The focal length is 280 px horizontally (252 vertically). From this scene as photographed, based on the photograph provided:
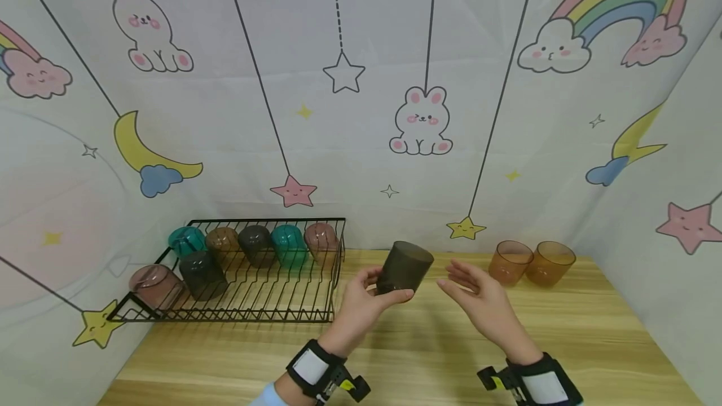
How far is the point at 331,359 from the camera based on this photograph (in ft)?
1.209

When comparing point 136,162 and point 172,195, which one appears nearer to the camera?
point 136,162

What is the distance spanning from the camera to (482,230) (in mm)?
657

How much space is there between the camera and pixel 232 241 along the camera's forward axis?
0.685 metres

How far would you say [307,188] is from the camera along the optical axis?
631mm

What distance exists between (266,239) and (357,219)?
0.220m

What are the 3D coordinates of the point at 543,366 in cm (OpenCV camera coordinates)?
(22.0, 22.6, 34.3)

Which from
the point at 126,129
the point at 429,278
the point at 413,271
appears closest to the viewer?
the point at 413,271

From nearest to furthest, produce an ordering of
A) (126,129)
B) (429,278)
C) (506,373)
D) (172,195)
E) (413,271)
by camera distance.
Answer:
(506,373) < (413,271) < (126,129) < (172,195) < (429,278)

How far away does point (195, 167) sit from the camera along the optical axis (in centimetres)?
60.2

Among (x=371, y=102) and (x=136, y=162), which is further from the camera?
(x=136, y=162)

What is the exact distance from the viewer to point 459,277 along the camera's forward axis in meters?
0.474

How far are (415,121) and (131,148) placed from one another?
55.7 centimetres

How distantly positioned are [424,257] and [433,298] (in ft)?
0.833

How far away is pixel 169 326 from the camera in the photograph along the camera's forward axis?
577 millimetres

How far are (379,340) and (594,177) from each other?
557 mm

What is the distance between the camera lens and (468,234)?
26.44 inches

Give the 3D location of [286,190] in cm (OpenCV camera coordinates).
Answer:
(-18.1, -3.0, 63.3)

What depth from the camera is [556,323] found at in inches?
22.04

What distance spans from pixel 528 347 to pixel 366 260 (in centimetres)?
41.1

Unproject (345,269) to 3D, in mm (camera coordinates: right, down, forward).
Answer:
(-49, 182, 678)

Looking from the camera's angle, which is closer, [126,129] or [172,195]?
[126,129]

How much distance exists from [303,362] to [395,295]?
0.524 feet
